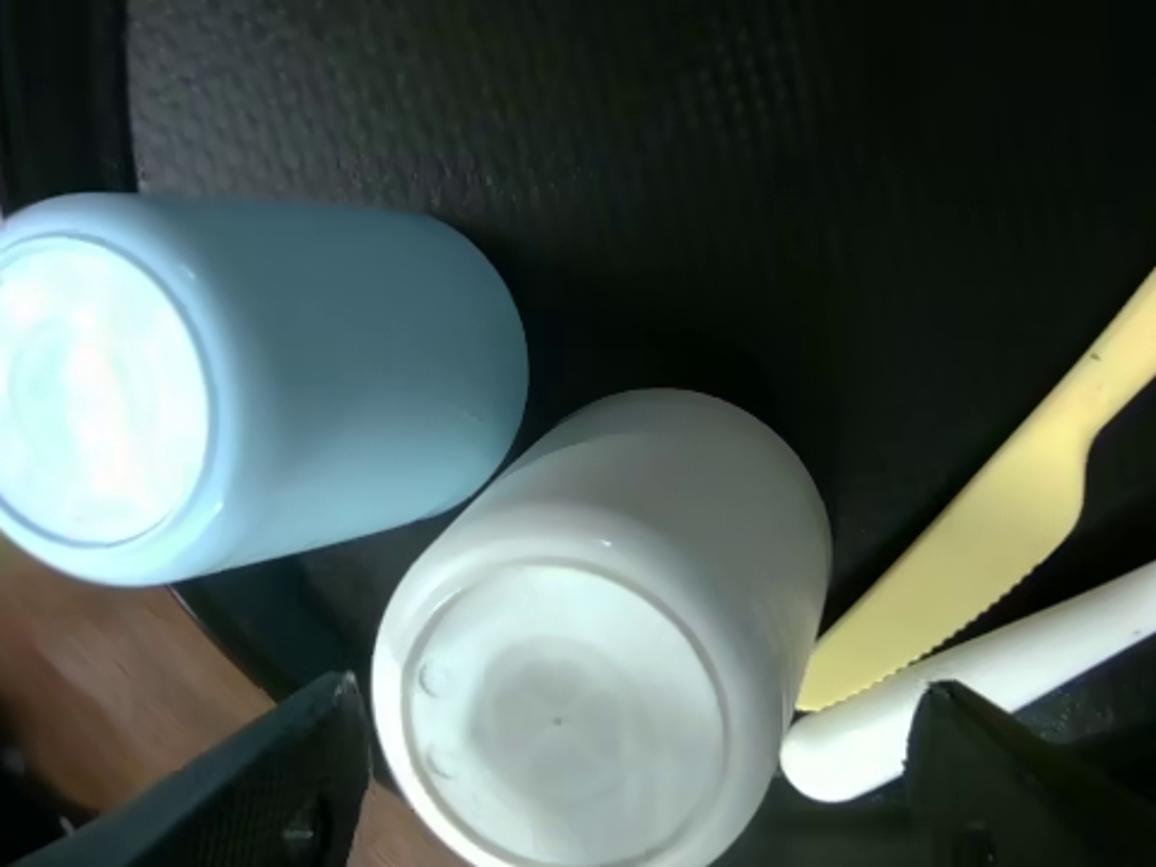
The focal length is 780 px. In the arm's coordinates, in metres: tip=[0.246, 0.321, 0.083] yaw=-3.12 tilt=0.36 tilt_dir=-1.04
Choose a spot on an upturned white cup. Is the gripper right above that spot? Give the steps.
Upturned white cup: at (596, 629)
Spot straight below the gripper: (649, 686)
Error right in the image ≈ -0.008 m
Error up in the image ≈ 0.008 m
Image right, in the arm's axes = (cos(yaw), sin(yaw)) = (cos(-3.12), sin(-3.12)) = (-1.000, -0.022)
Image up, in the arm's axes = (-sin(yaw), cos(yaw)) = (0.022, -1.000)
Move = error right × image right + error up × image up = -0.008 × (-1.000, -0.022) + 0.008 × (0.022, -1.000) = (0.008, -0.008) m
Goal = tip + move = (0.246, 0.321) + (0.008, -0.008) = (0.254, 0.313) m
Distance to move = √(0.008² + (-0.008)²) = 0.011 m
Lined up (within 0.02 m)? 0.011 < 0.02, so yes
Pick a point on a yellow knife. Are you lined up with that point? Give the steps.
Yellow knife: at (1128, 384)
Spot straight below the gripper: (649, 686)
Error right in the image ≈ 0.086 m
Error up in the image ≈ 0.037 m
Image right, in the arm's axes = (cos(yaw), sin(yaw)) = (cos(-3.12), sin(-3.12)) = (-1.000, -0.022)
Image up, in the arm's axes = (-sin(yaw), cos(yaw)) = (0.022, -1.000)
Move = error right × image right + error up × image up = 0.086 × (-1.000, -0.022) + 0.037 × (0.022, -1.000) = (-0.085, -0.039) m
Goal = tip + move = (0.246, 0.321) + (-0.085, -0.039) = (0.161, 0.282) m
Distance to move = √((-0.085)² + (-0.039)²) = 0.094 m
Lined up (within 0.02 m)? 0.094 ≥ 0.02, so no
